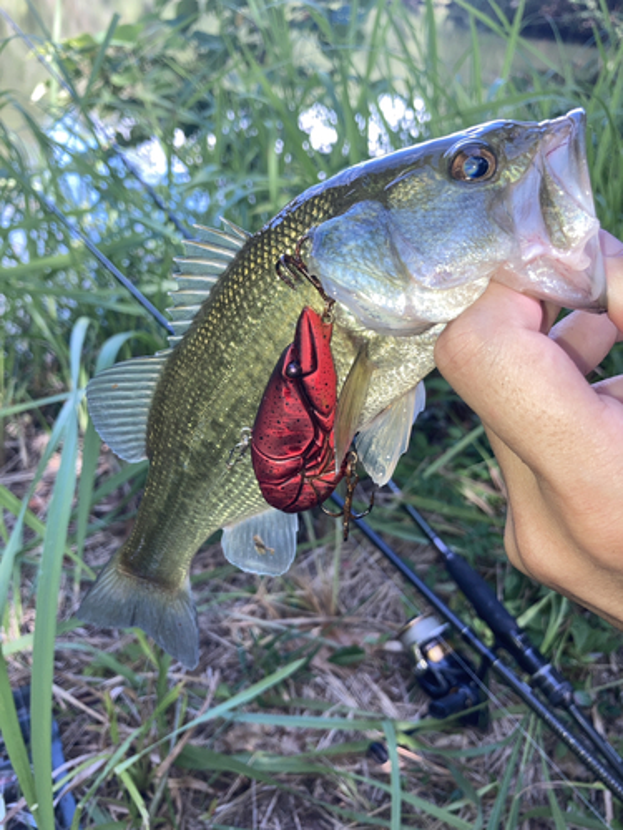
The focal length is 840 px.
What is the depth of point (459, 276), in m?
0.41
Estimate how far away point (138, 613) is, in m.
0.54
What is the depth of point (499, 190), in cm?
41.3
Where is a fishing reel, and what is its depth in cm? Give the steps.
Position in the image: (444, 671)
Edge pixels: (411, 620), (480, 727)
Size in the image = √((480 − 411)² + (727 − 620)²) = 127 px
Actual size ≈ 9.5 cm
Depth = focal length × actual size ÷ size in the image = 840 × 9.5 ÷ 127 = 62.8 cm
